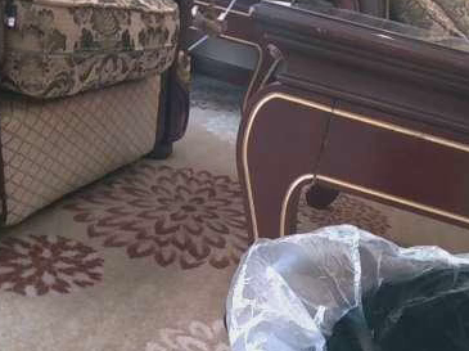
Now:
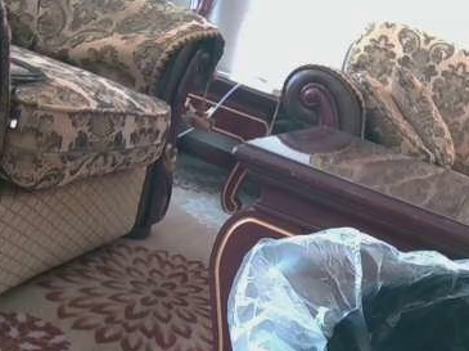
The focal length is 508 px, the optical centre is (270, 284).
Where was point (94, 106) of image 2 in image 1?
[95, 0]
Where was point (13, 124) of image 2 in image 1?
[11, 22]
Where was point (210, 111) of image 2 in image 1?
[220, 17]
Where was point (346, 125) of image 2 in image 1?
[368, 11]
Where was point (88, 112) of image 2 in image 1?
[89, 7]
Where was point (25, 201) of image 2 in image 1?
[37, 114]
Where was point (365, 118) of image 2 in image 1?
[389, 4]
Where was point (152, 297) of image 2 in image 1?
[181, 212]
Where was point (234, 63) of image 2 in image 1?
out of view
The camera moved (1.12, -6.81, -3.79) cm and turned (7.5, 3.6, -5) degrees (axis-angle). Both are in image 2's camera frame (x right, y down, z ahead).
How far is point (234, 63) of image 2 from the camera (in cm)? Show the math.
Same point in image 1: out of view, so can't triangulate
Depth ≈ 262.3 cm
